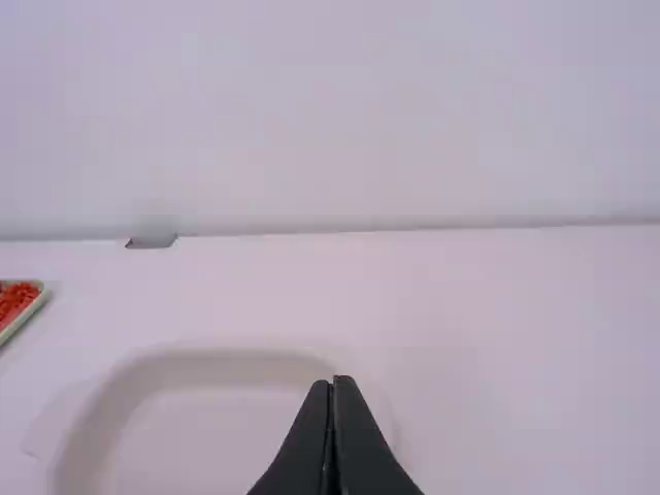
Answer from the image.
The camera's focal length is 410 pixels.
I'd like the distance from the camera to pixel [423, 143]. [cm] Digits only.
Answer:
53.6
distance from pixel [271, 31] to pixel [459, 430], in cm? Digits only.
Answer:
45.6
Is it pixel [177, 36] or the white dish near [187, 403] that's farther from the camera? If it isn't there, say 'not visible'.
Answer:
pixel [177, 36]
